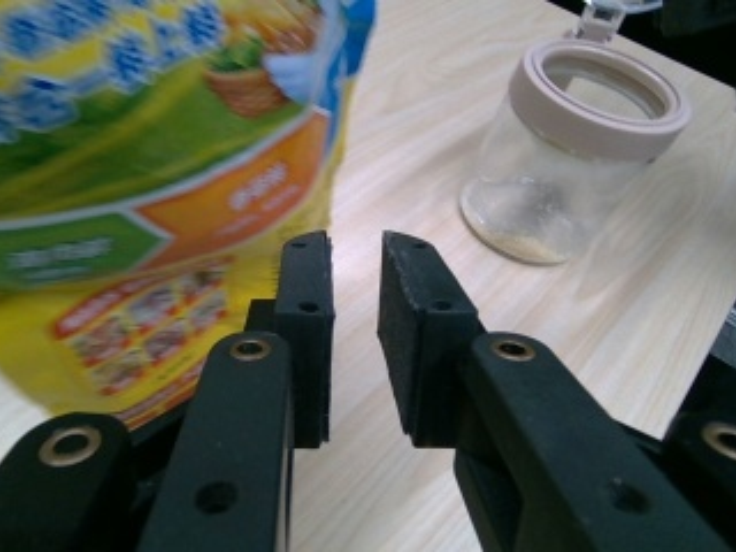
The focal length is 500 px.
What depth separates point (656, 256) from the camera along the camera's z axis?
0.32 metres

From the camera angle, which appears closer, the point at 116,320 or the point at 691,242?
the point at 116,320

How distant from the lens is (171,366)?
154mm

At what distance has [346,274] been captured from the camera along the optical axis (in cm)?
26.3

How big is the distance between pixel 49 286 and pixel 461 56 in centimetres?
40.9

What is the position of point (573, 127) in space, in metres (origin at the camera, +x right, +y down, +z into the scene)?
(0.090, -0.065, 0.229)

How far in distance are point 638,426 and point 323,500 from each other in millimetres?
151

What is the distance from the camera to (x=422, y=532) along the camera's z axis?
0.20m

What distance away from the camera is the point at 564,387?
6.9cm

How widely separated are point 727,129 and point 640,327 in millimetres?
261

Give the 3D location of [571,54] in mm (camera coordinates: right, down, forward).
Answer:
(104, -114, 266)

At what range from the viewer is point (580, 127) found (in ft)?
0.75

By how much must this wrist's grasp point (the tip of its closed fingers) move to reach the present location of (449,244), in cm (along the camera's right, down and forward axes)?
(4.7, -2.0, 18.0)

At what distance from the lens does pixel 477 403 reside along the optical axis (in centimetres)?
7.4

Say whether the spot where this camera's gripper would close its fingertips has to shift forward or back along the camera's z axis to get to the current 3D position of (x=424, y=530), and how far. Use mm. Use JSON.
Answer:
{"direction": "forward", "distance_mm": 83}

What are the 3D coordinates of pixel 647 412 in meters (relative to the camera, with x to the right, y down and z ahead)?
(0.132, 0.065, 0.248)

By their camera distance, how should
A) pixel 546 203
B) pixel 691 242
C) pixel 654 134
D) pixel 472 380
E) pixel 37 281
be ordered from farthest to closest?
pixel 691 242 > pixel 546 203 > pixel 654 134 > pixel 37 281 > pixel 472 380

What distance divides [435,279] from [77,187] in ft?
0.23

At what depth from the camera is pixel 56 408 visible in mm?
138

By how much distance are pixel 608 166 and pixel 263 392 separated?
0.23 meters

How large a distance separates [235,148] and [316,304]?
0.162 feet

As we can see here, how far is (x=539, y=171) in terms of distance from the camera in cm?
25.2

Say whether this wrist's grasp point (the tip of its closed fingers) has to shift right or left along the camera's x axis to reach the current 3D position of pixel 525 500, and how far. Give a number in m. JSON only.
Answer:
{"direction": "right", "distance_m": 0.019}

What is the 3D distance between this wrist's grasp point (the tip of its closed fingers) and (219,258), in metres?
0.05

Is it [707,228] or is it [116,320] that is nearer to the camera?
[116,320]

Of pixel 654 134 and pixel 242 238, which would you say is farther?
pixel 654 134

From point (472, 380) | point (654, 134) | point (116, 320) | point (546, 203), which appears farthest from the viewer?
point (546, 203)
